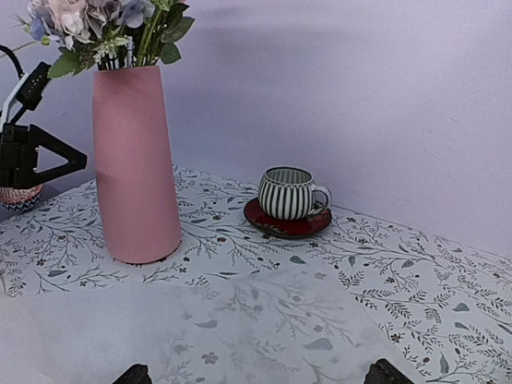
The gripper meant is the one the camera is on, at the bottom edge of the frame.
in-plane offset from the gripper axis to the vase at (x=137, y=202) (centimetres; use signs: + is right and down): -15, 6
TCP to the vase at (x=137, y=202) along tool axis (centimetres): 30
